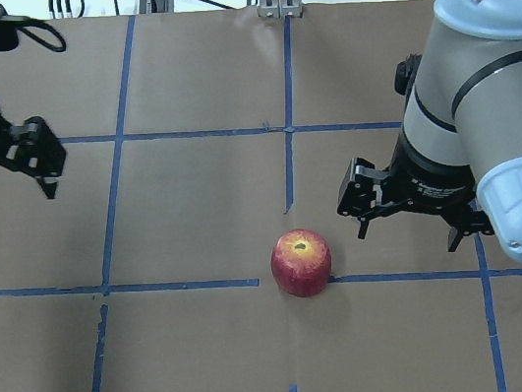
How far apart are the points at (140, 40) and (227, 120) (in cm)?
21.4
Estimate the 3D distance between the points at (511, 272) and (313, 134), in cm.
33.5
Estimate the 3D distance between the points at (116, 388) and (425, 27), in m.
0.700
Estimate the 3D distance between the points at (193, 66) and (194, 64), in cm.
0.4
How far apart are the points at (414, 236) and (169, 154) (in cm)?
36.5
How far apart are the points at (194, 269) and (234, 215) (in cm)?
9.6
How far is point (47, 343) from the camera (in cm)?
86.7
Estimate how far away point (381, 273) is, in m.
0.881
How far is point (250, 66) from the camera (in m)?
1.035
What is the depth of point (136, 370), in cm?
84.4
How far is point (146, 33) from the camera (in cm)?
107.8
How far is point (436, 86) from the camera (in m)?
0.467
